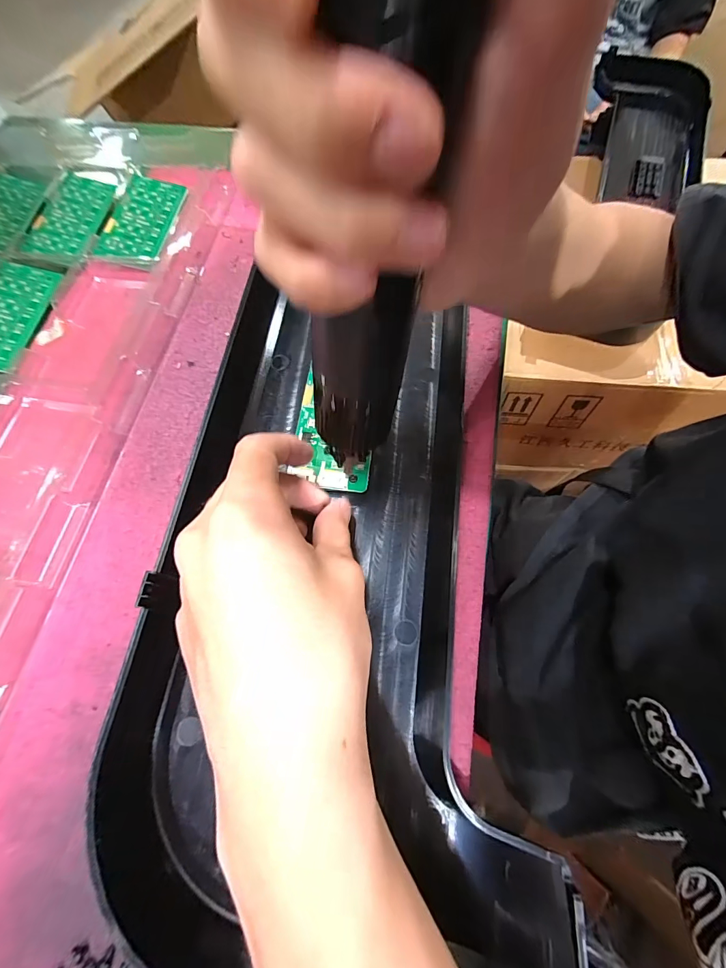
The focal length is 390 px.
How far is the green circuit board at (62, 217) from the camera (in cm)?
33.4
